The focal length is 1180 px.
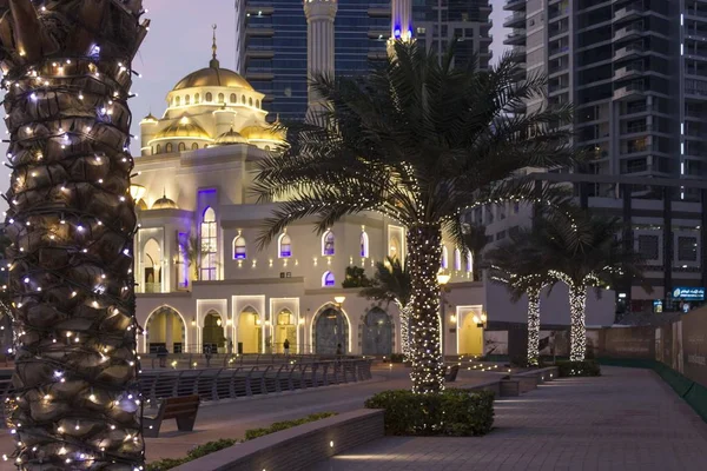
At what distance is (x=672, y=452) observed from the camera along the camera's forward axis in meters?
16.5

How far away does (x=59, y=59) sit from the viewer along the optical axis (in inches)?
279

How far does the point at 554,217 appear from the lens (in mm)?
21688

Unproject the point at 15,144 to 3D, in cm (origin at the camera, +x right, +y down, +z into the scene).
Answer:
(-205, -55, 716)

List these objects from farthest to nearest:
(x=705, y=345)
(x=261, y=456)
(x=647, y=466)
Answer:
(x=705, y=345) > (x=647, y=466) > (x=261, y=456)

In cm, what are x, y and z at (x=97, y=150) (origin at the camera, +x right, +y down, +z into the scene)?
(-153, -51, 704)

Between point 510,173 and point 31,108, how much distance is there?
15.1 meters

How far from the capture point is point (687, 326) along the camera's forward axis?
26.7 meters

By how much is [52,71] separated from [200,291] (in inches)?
2869

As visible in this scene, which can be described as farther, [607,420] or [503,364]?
[503,364]

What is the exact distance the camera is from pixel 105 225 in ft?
22.9

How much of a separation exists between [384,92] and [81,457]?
14.3 m

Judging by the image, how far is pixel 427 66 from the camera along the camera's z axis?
19656mm

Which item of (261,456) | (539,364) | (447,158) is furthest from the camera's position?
(539,364)

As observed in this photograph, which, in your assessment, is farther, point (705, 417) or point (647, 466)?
point (705, 417)

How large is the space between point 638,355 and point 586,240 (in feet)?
123

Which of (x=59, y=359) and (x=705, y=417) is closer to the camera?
(x=59, y=359)

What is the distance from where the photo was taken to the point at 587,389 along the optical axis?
35469mm

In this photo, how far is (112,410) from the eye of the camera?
6.88 meters

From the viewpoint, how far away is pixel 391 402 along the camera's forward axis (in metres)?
19.0

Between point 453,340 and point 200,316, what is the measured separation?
1861 centimetres

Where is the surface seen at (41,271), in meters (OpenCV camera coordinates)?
(-1.80, 0.21, 6.84)

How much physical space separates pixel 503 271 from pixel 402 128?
38210mm
